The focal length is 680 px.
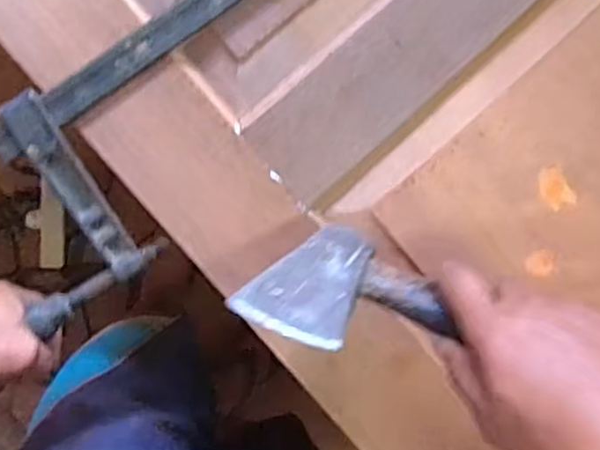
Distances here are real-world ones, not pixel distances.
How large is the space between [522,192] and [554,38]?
0.462ft

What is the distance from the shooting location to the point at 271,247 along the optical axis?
0.57 metres

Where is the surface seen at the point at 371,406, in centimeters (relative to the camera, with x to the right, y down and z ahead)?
(5.8, 14.6, 58.7)

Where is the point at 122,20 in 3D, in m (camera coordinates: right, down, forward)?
(-0.145, -0.167, 0.538)

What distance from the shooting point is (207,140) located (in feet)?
1.82

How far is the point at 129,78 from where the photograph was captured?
21.24 inches

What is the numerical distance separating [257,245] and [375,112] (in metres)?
0.15

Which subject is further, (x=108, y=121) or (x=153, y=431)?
(x=153, y=431)

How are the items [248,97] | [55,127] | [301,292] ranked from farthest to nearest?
[248,97] > [55,127] > [301,292]

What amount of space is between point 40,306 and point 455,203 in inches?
13.97

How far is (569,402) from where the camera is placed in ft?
1.21

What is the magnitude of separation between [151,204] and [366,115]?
195 millimetres

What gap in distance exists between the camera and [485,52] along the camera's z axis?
1.945 feet

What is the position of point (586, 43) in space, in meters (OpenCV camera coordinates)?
(0.258, -0.165, 0.606)

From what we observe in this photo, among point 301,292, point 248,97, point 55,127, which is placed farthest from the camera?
point 248,97

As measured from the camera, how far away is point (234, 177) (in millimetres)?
562

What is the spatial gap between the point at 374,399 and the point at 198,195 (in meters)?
0.22

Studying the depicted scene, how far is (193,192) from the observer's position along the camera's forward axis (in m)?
0.55

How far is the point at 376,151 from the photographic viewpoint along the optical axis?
58.6 cm

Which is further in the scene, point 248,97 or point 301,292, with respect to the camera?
point 248,97

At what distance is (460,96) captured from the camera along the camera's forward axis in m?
0.59

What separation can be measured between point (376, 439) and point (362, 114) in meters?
0.27
